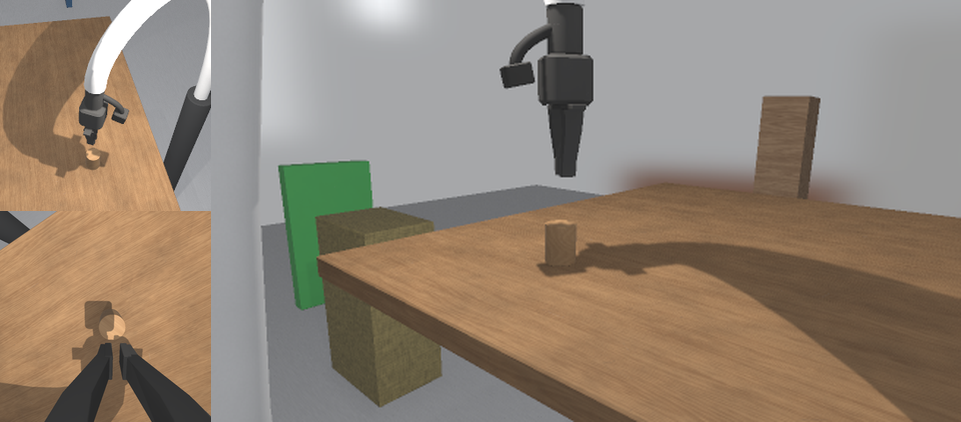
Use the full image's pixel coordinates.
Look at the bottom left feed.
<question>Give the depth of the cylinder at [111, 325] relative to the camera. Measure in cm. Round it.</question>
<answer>17 centimetres</answer>
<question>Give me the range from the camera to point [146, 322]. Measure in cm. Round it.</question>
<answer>23 centimetres</answer>
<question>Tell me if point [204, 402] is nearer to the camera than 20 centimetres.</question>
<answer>nope</answer>
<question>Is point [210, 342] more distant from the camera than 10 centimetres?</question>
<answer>yep</answer>
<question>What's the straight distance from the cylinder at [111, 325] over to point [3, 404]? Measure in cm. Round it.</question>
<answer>32 centimetres</answer>
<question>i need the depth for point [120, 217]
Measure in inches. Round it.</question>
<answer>7 inches</answer>
